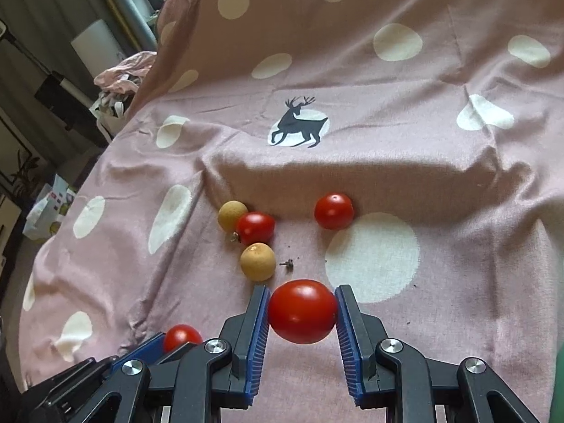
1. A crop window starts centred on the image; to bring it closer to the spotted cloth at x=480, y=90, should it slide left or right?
right
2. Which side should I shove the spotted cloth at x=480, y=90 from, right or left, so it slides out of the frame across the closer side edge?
left
